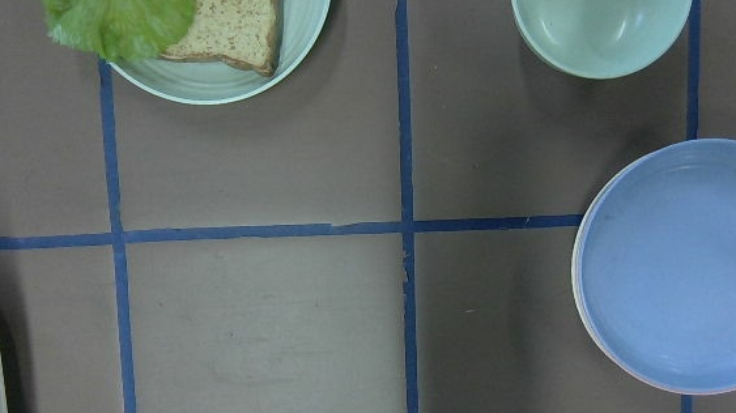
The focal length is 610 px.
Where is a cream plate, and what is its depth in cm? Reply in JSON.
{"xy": [203, 81], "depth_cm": 48.2}
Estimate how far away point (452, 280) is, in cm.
51.4
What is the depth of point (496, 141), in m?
0.505
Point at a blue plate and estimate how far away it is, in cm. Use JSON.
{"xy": [693, 250], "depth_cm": 50.8}
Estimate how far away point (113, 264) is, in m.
0.505
